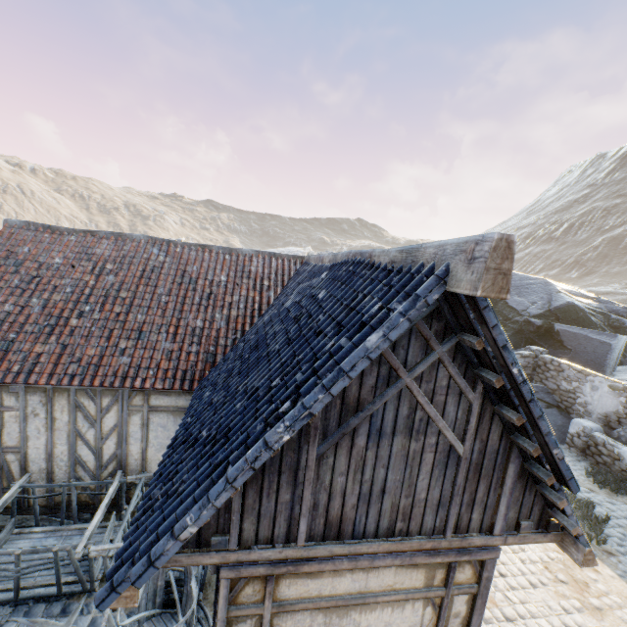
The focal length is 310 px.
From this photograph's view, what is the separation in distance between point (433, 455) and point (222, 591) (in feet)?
7.84

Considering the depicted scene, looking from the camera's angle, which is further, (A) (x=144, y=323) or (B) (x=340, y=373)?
(A) (x=144, y=323)

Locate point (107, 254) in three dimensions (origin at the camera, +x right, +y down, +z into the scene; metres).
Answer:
(-5.34, -1.54, 8.12)

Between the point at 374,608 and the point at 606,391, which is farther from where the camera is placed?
the point at 606,391

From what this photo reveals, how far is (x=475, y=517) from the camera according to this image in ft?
11.2

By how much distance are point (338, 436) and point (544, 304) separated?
1942cm

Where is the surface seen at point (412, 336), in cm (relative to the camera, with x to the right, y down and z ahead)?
(92, 21, 292)

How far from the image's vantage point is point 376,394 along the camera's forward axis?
9.69ft

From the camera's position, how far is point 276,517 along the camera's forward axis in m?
2.99

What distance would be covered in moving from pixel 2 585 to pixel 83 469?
74.8 inches

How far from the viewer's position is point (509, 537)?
138 inches

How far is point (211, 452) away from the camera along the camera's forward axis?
3104 mm

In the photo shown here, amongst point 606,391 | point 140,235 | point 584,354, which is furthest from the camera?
point 584,354

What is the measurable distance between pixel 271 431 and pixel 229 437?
902mm

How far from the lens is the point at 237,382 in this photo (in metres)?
4.52

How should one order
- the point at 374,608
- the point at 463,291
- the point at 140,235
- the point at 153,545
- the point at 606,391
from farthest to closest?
the point at 606,391
the point at 140,235
the point at 374,608
the point at 153,545
the point at 463,291

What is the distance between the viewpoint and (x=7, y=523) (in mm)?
6203

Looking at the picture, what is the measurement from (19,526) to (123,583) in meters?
6.03

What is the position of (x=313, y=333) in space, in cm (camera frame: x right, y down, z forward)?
(-1, 23, 361)

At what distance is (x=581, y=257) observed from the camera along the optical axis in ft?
224

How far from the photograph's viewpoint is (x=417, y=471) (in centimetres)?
319

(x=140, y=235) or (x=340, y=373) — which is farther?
(x=140, y=235)

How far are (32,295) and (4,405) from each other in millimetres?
2409
